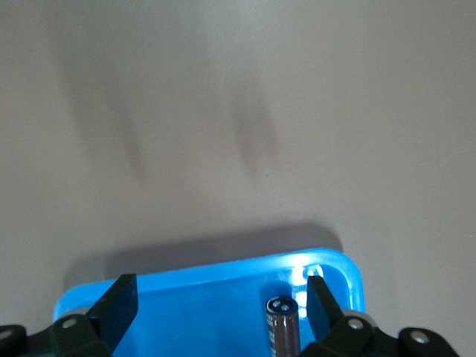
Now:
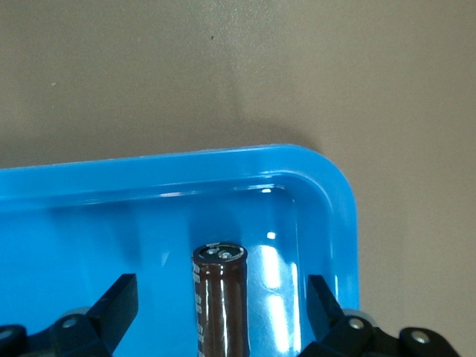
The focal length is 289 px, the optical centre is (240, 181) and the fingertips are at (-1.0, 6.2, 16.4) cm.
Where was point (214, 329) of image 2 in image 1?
[282, 352]
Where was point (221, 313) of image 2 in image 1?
[285, 343]
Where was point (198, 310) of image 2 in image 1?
[272, 341]
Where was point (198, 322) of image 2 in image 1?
[272, 347]
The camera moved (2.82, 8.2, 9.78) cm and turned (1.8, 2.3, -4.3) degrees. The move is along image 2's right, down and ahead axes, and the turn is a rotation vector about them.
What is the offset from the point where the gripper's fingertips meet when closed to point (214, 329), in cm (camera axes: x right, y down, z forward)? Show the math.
Same point in image 1: (282, 352)
Lens distortion: small
With the camera's turn undone = (282, 352) rotated by (-1.8, -2.3, 4.3) degrees = (257, 366)
Shift in x = 257 - 214 = 43 px
Pixels from centre = 257 - 240 = 17 px
Depth = (focal length · move right - pixels from centre · move ahead) / shift = (289 · 2.82 - 17 · 9.78) / 43 = (814.98 - 166.26) / 43 = 648.72 / 43 = 15.1 cm
Right of the camera = (x - centre x) · depth / focal length = (214 - 240) · 15.1 / 289 = -1.4 cm
Down from the camera = (y - centre y) · depth / focal length = (329 - 181) · 15.1 / 289 = 7.7 cm
Offset = (right, down, depth) - fingertips = (-1.4, 7.7, 15.1) - (-1.0, 6.2, 16.4) = (-0.4, 1.5, -1.3) cm
Between the fingers? maybe
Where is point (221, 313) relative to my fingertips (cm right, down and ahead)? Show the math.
Same point in image 1: (285, 343)
Lens distortion: small
With the camera's turn undone = (285, 343) rotated by (-1.8, -2.3, 4.3) degrees = (261, 357)
Shift in y = 357 - 313 = 44 px
Pixels from centre = 357 - 181 = 176 px
Depth = (focal length · move down - pixels from centre · move ahead) / shift = (289 · 8.2 - 176 · 9.78) / 44 = (2369.8 - 1721.28) / 44 = 648.52 / 44 = 14.7 cm
Right of the camera = (x - centre x) · depth / focal length = (221 - 240) · 14.7 / 289 = -1.0 cm
Down from the camera = (y - centre y) · depth / focal length = (313 - 181) · 14.7 / 289 = 6.7 cm
Offset = (right, down, depth) - fingertips = (-1.0, 6.7, 14.7) - (-1.0, 6.2, 16.4) = (0.0, 0.5, -1.7) cm
Between the fingers? yes
